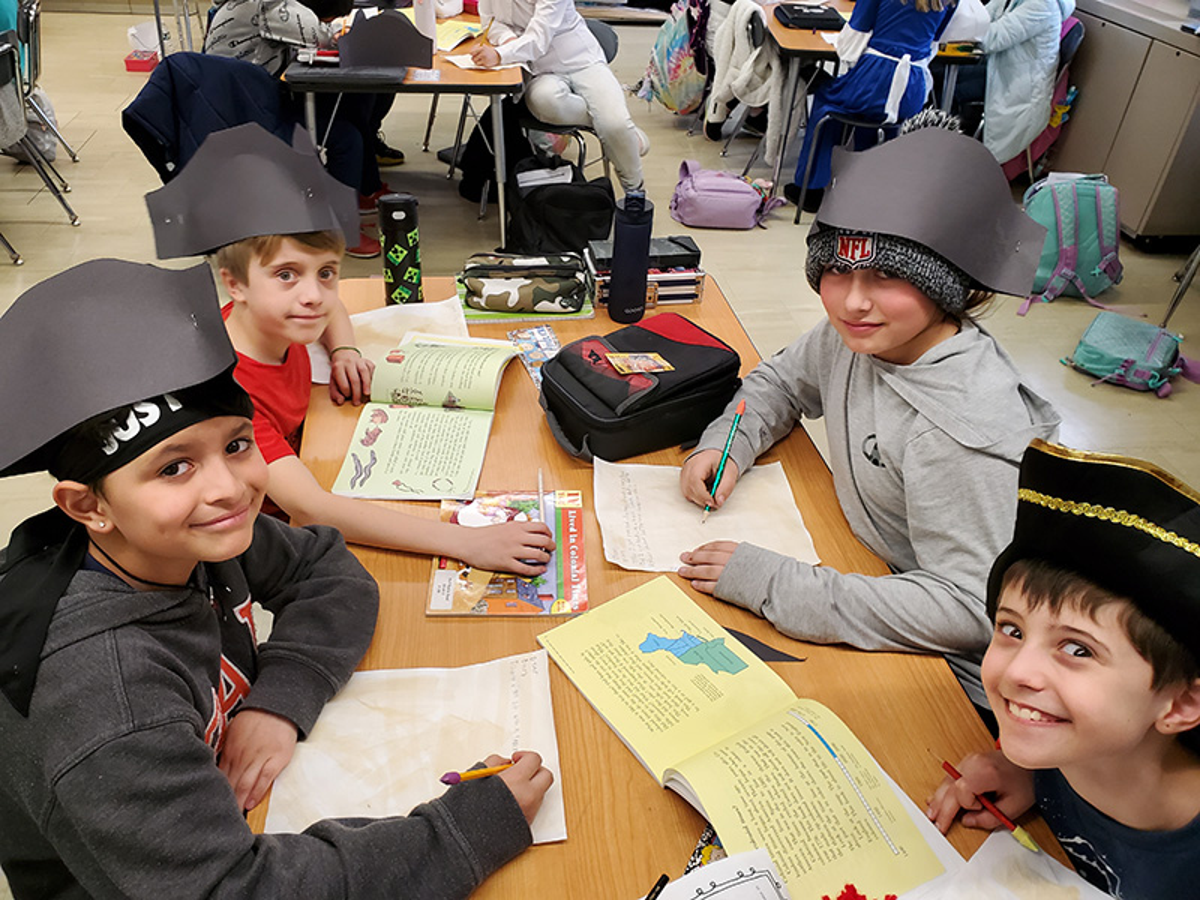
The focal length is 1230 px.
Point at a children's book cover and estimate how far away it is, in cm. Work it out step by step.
Position in the image: (507, 585)
Edge pixels: (429, 594), (582, 531)
Size in the image = sqrt((582 - 429)**2 + (594 - 531)**2) = 165 px
Actual size ~ 18.6 cm
Distance = focal length * actual size / size in the image = 1230 * 18.6 / 165 = 138.7 cm
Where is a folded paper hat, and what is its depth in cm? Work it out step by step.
Position in the image: (938, 206)
Edge pixels: (833, 161), (1040, 248)
Size in the image = sqrt((1040 - 833)**2 + (248 - 161)**2) = 225 px
Actual size ~ 24.7 cm
Distance = focal length * actual size / size in the image = 1230 * 24.7 / 225 = 135.0 cm
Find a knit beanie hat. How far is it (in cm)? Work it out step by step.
Position in the image: (888, 263)
Edge pixels: (809, 240), (969, 285)
Size in the image = sqrt((969 - 809)**2 + (285 - 240)**2) = 166 px
Actual size ~ 18.5 cm
Distance = focal length * actual size / size in the image = 1230 * 18.5 / 166 = 137.1 cm
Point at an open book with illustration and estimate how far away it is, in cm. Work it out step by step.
Position in the image: (426, 420)
Edge pixels: (371, 497), (482, 339)
Size in the image = sqrt((482 - 371)**2 + (497 - 339)**2) = 193 px
Actual size ~ 25.8 cm
Distance = focal length * actual size / size in the image = 1230 * 25.8 / 193 = 164.4 cm
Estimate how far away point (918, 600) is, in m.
1.31
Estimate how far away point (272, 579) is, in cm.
129.8
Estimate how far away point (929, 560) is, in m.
1.36
